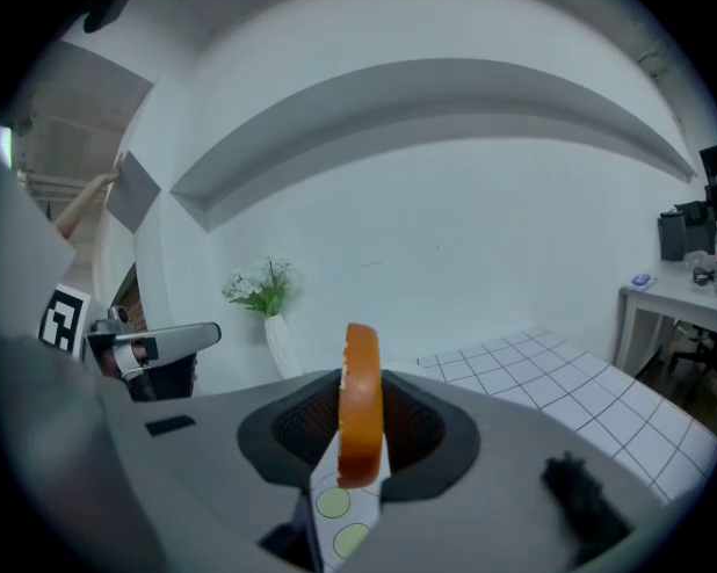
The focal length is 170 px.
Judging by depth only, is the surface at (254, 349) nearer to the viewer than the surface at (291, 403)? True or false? False
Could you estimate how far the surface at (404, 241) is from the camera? ~400 mm
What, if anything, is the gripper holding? The gripper is holding an orange object between its two dark fingers.
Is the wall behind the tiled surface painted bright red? No, the wall is white.
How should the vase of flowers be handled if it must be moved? Grasp the vase body gently, keeping it upright.
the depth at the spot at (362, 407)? ~87 mm
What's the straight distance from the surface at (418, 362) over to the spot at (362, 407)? ~378 mm
